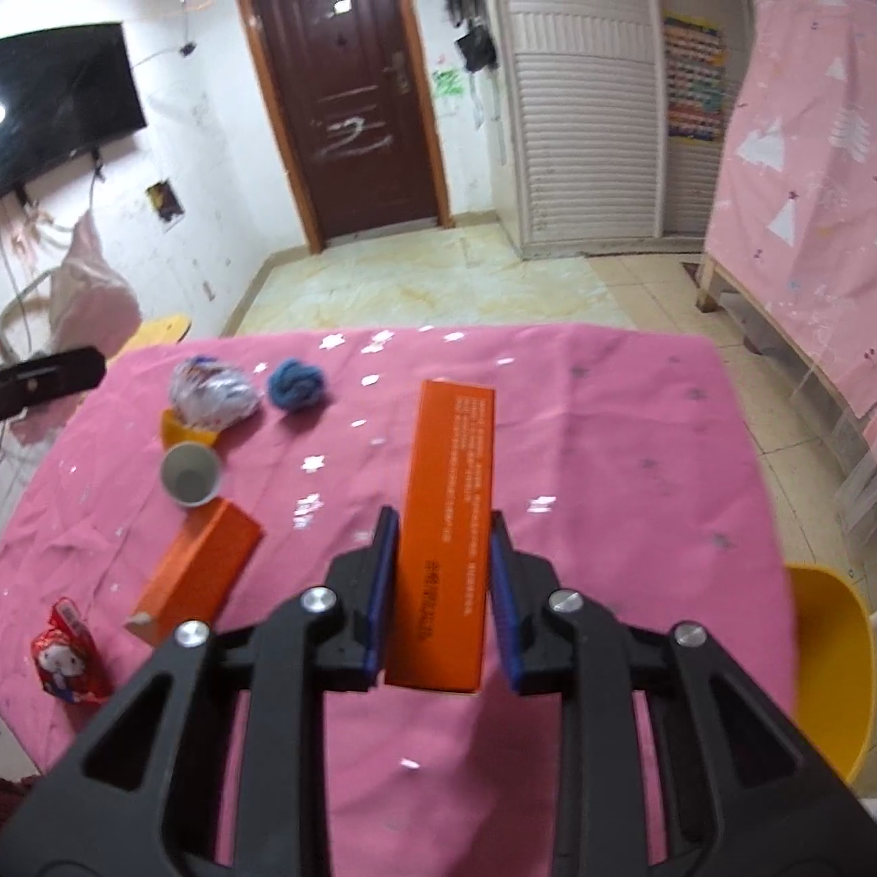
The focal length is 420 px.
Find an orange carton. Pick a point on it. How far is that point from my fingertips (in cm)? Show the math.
Where the fingertips would meet: pixel (442, 539), depth ≈ 12.9 cm
Orange carton: pixel (441, 577), depth ≈ 9.7 cm
Forward = object depth − fingertip depth = 9.7 − 12.9 = -3.2 cm
Right of the fingertips ≈ -0.1 cm
Down from the fingertips ≈ 0.1 cm
Distance = √(forward² + right² + down²) = √((-3.2)² + (-0.1)² + 0.1²) = 3.2 cm
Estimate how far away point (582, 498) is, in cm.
18.8
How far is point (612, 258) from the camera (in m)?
1.840
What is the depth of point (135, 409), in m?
0.297
